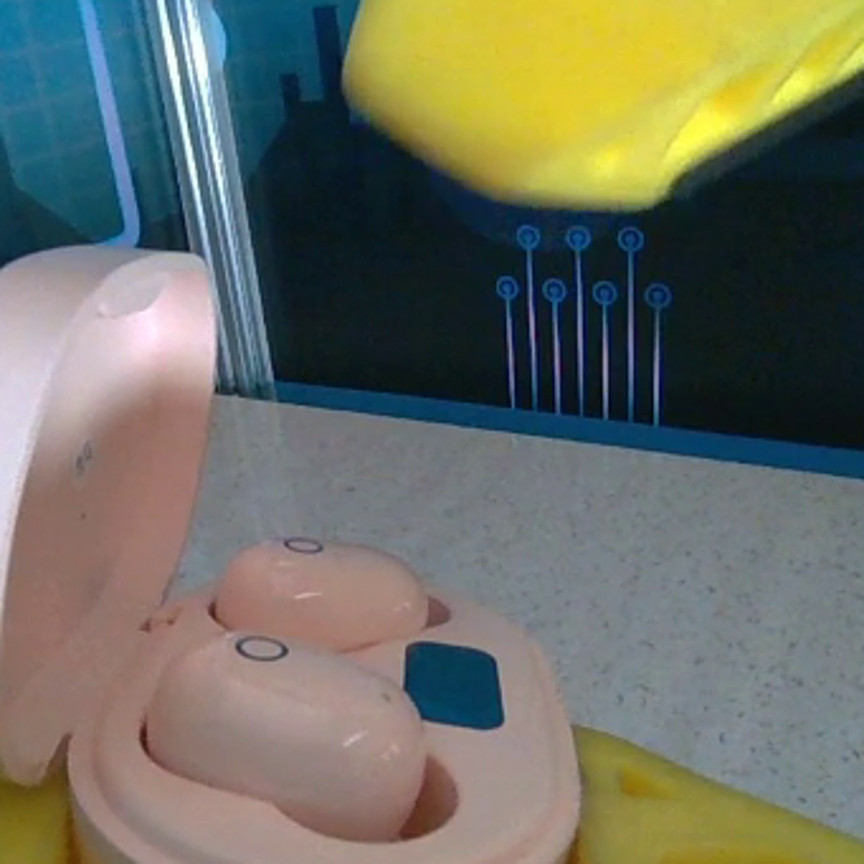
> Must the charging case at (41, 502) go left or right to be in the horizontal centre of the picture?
Right
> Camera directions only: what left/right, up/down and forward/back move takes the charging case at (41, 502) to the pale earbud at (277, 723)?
0.7 in right, 0.6 in down, 0.3 in back
